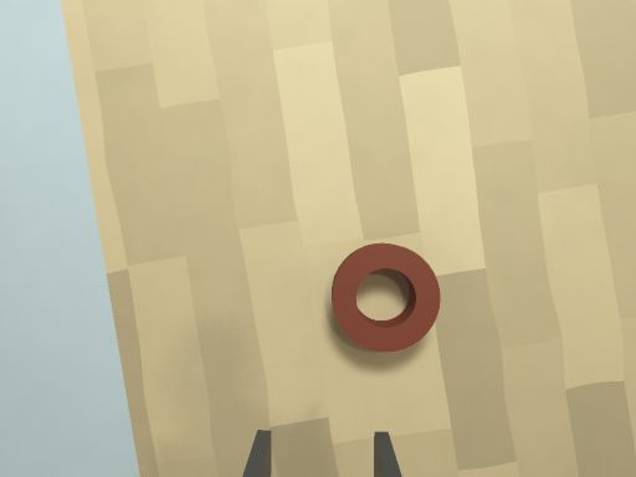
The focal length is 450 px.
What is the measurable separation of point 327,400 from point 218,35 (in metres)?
0.219

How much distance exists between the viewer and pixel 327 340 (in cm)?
26.1

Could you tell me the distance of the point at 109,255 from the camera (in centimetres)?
26.2

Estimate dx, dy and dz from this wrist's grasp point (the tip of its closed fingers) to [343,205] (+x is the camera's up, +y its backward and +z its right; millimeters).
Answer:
(90, -110, 13)

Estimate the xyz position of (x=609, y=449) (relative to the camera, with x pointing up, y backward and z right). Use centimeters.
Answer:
(-12.1, -26.0, 16.8)

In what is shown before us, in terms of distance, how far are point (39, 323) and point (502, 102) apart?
296 millimetres

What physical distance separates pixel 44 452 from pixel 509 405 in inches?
10.76

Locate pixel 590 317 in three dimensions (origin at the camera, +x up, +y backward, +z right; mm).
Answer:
(-45, -259, 156)

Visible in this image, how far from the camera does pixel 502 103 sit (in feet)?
0.842

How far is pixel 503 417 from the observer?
26.1cm

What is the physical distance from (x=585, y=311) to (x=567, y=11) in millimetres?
170

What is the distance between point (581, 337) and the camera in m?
0.259

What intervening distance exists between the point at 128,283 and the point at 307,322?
0.106 m

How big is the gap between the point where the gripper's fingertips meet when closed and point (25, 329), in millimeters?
208

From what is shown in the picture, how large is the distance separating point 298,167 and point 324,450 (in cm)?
16.5

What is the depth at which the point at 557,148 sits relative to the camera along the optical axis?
25.7 cm

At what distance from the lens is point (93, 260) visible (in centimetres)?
26.2

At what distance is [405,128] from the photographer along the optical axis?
0.258 meters

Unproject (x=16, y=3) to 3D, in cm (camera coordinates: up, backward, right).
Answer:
(13.5, -26.0, -17.3)

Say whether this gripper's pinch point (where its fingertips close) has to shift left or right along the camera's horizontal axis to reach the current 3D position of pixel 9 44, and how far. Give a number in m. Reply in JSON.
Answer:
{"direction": "left", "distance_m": 0.179}

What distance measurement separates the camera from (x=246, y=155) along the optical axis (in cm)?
25.9
